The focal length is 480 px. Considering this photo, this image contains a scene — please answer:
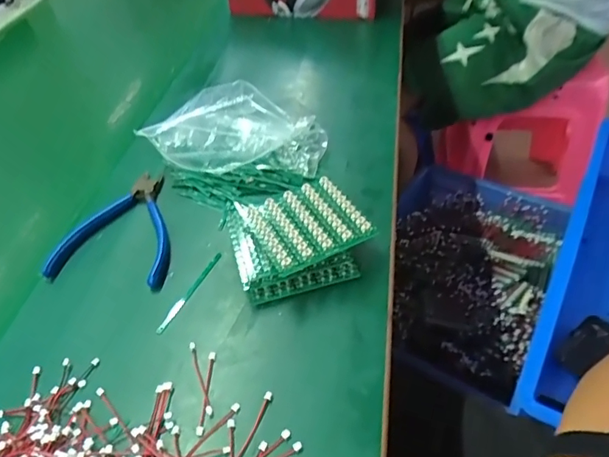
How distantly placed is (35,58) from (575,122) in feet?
4.15

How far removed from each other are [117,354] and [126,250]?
107mm

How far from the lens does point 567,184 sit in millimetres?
1210

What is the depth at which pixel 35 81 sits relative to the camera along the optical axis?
3.419ft

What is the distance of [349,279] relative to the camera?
0.39 meters

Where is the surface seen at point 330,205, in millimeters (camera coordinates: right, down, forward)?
(22, -19, 404)

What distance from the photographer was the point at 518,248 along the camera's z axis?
91.8 centimetres

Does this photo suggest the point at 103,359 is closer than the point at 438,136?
Yes

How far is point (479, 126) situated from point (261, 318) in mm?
989

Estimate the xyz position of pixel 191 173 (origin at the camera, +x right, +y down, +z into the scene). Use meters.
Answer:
(-0.114, -0.056, 0.486)

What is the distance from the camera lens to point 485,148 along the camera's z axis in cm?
129.0

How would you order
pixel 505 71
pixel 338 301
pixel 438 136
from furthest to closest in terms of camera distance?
pixel 438 136
pixel 505 71
pixel 338 301

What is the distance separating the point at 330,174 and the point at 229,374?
0.22 m

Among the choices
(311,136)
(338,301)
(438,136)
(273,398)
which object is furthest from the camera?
(438,136)

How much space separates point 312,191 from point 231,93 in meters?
0.16

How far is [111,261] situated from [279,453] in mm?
229

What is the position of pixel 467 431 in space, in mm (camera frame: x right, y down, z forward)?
(161, 201, 474)

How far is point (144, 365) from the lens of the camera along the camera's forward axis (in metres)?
0.35

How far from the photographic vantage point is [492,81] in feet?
3.56

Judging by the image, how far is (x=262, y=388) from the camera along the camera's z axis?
1.083 feet

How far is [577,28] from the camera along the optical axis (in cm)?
107.9

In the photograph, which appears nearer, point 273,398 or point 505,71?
point 273,398

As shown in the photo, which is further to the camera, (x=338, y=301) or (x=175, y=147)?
(x=175, y=147)
